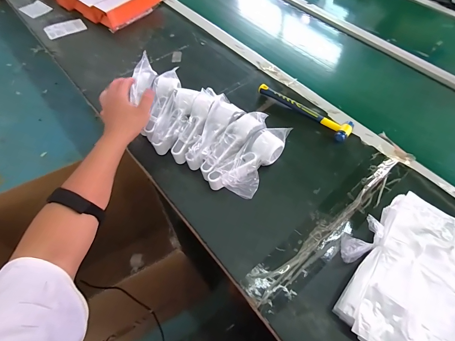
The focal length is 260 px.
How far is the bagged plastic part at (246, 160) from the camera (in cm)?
53.2
